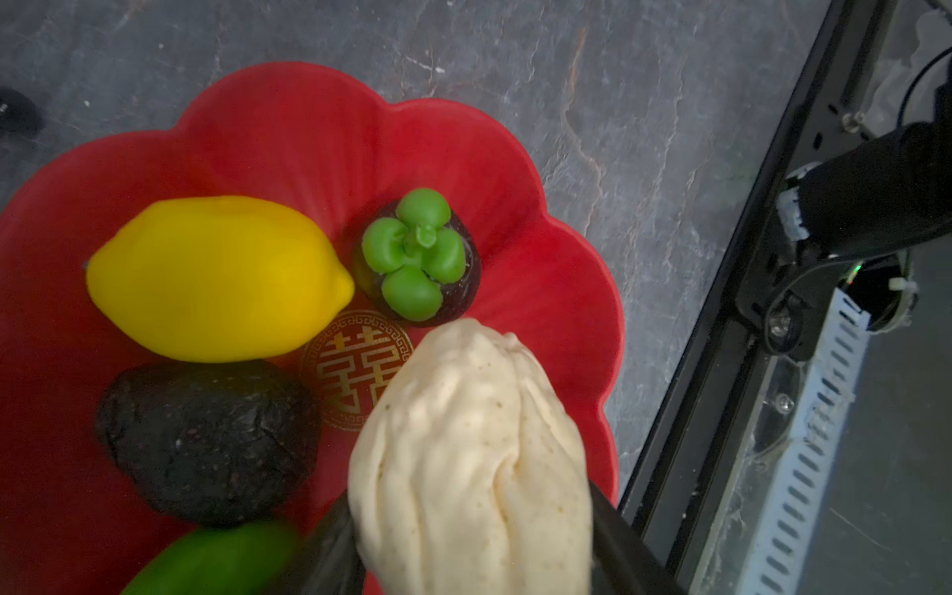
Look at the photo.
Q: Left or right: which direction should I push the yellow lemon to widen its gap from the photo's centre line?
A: left
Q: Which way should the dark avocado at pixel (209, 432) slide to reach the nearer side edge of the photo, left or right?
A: left
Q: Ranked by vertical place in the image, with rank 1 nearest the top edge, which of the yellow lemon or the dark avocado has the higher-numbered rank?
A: the dark avocado
